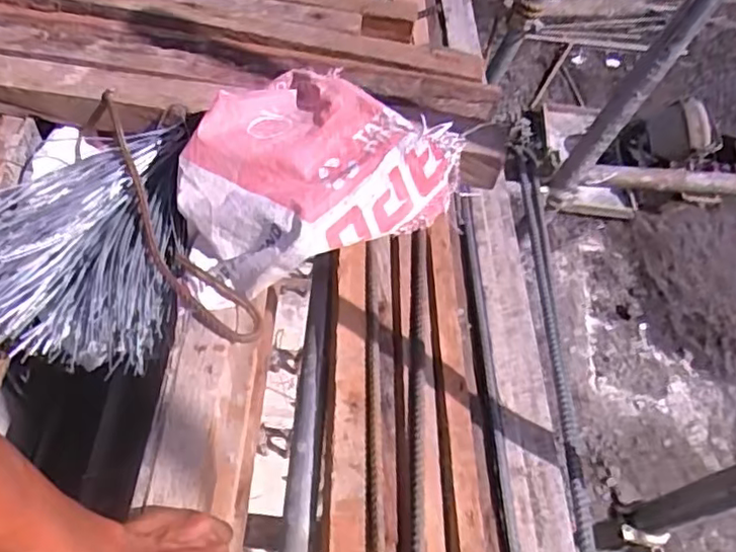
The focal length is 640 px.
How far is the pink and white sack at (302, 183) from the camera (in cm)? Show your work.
Endpoints: (178, 183), (457, 183)
Real span ≈ 27.1 cm
Span in the image = 457 - 178 = 279 px
Depth = focal length × real span / span in the image = 640 × 27.1 / 279 = 62.2 cm
